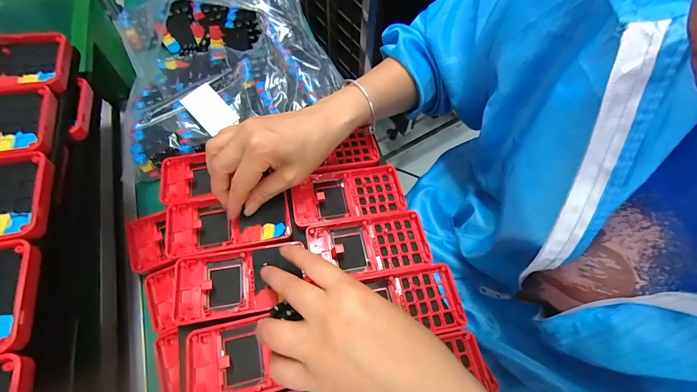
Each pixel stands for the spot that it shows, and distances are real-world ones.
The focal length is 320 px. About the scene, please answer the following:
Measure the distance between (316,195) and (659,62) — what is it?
268 millimetres

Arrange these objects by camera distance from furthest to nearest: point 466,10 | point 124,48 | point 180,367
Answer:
point 124,48, point 466,10, point 180,367

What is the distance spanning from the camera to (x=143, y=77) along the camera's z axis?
0.43 m

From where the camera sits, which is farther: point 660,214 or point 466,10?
point 466,10

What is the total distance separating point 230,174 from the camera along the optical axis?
0.30 metres

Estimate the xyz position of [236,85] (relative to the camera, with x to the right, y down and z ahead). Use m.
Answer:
(-0.154, -0.152, 0.434)

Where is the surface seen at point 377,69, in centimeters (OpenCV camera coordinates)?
(3.5, -15.0, 37.5)

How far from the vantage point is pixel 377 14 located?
0.67m

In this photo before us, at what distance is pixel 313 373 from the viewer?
0.666 feet

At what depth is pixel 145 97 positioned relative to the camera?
1.409 ft

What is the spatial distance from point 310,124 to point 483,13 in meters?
0.20

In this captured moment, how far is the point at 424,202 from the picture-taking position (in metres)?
0.43

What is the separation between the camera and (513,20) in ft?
0.83

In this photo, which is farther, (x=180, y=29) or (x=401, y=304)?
(x=180, y=29)

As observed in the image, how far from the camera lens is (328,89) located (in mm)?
427

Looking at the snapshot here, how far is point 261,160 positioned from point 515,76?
228mm

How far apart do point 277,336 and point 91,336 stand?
31.0 cm

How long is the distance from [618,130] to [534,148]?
80mm

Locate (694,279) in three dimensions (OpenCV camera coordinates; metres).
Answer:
(0.193, 0.046, 0.176)

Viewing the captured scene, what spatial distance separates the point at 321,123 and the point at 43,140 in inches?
8.16

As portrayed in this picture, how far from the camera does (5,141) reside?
0.22m

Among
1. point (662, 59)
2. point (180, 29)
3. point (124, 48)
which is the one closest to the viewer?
point (662, 59)

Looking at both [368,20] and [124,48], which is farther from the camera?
[368,20]
